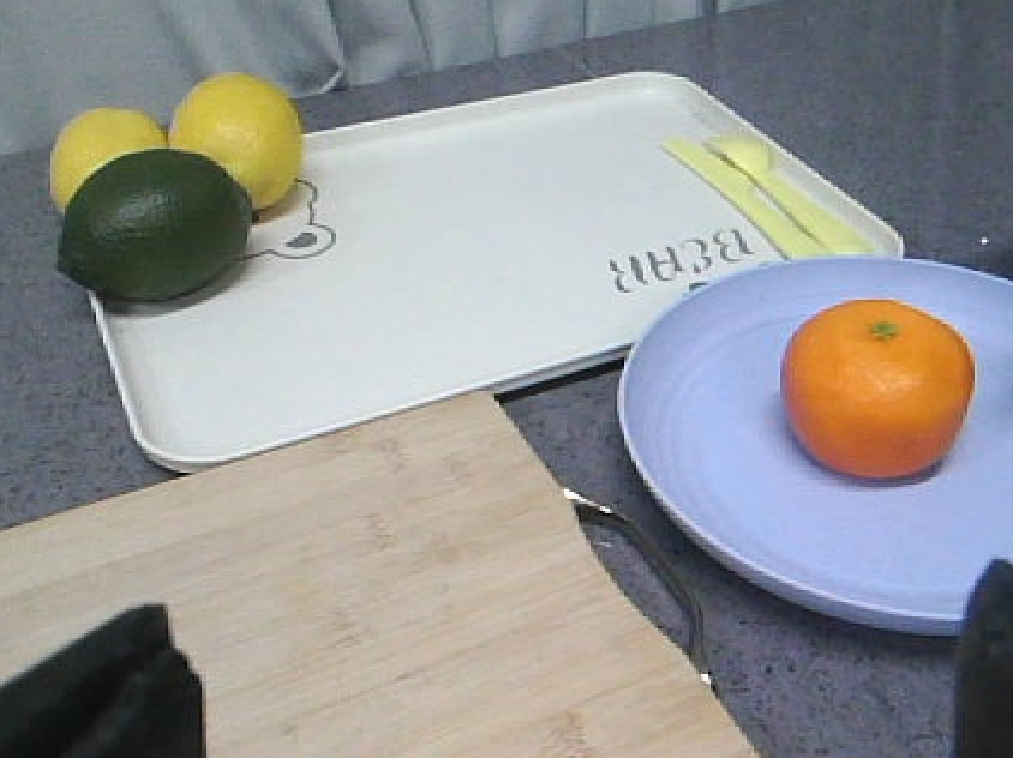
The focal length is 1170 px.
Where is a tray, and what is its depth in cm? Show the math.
Pixel: (452, 250)
Endpoints: (104, 340), (701, 187)
Span in pixels = sqrt((701 - 104)**2 + (340 - 187)**2) = 616 px
Real span ~ 32.3 cm
Depth = focal length * real span / span in pixels = 1170 * 32.3 / 616 = 61.3 cm
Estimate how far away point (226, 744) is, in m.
0.361
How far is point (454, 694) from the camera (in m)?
0.377
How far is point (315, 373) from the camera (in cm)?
52.7
